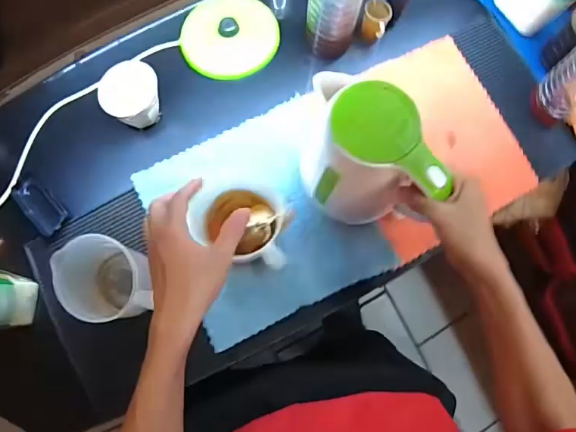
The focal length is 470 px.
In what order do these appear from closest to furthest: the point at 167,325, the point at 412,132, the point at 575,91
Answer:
the point at 167,325, the point at 412,132, the point at 575,91

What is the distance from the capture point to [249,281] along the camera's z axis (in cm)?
65.7

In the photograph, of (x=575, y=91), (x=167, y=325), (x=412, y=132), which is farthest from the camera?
(x=575, y=91)

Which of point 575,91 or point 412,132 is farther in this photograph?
point 575,91

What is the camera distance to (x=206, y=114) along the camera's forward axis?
707 mm

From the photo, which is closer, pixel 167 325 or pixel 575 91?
pixel 167 325

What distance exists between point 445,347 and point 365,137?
1.236 metres

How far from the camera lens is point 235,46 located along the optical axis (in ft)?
2.314

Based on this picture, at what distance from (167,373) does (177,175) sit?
0.356 m

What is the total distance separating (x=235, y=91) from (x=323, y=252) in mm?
286

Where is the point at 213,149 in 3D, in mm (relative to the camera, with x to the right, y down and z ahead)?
(-111, -98, 680)

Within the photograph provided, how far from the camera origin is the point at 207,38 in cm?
70.5

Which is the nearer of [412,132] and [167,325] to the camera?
[167,325]

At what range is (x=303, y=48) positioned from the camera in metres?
0.739

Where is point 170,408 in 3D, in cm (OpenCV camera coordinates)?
(-10.4, 17.5, 38.6)

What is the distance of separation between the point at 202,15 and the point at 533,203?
0.757 metres

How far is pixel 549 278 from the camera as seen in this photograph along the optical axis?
4.311ft

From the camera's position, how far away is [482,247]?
0.427 metres

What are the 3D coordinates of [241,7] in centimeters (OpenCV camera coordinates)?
(-7.5, -34.3, 71.0)

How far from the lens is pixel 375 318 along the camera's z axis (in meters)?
1.508

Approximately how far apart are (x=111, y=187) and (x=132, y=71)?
0.178 m

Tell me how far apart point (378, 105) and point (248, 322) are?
0.347 meters

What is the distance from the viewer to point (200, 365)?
0.627m
